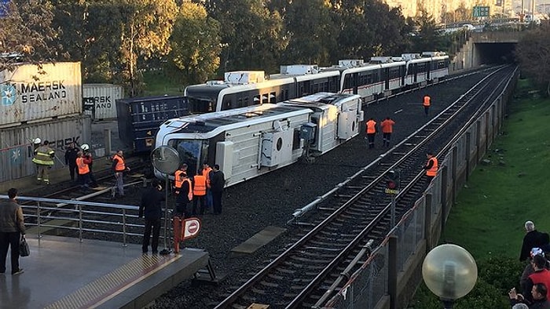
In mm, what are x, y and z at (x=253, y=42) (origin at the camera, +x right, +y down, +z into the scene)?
(-1965, -10184, 60375)

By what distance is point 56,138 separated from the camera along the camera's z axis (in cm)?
2633

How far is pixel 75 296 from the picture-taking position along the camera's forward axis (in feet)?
34.3

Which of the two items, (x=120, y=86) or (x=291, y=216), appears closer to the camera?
(x=291, y=216)

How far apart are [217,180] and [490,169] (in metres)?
14.6

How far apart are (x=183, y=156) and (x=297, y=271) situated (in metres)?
7.67

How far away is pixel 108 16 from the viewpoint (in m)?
43.3

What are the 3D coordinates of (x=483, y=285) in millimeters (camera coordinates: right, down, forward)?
(3892, 2455, 12383)

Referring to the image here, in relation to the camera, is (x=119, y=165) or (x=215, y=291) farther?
(x=119, y=165)

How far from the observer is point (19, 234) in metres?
11.5

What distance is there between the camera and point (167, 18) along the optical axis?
45.0 metres

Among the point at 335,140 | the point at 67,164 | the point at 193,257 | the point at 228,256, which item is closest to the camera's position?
the point at 193,257

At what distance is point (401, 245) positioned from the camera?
13117 mm

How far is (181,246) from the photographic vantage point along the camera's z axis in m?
15.4

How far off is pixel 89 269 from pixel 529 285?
7302 millimetres

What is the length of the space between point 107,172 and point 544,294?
19937mm

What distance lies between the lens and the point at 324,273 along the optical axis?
537 inches

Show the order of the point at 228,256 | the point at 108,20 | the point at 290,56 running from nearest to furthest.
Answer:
the point at 228,256, the point at 108,20, the point at 290,56

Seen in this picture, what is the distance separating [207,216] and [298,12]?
53.1 metres

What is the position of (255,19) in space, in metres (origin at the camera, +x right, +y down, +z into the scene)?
(-1.69, -11.81, 58.16)

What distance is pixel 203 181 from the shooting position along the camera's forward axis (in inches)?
723

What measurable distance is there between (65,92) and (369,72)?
1061 inches
